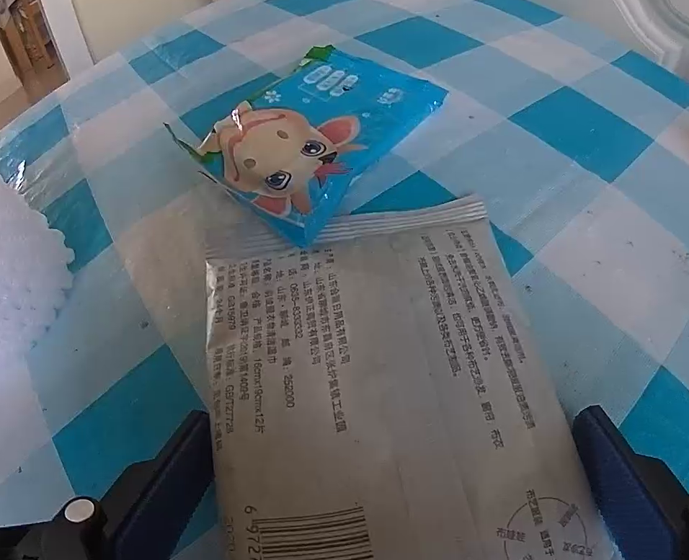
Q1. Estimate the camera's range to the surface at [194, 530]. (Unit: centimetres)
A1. 10.2 cm

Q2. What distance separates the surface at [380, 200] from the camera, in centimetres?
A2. 16.0 cm

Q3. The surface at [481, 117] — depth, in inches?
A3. 7.3 in

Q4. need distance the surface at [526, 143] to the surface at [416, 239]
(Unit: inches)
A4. 3.1 in

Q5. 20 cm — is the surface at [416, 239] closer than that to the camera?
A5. yes

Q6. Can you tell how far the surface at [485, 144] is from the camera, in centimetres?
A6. 17.4 cm

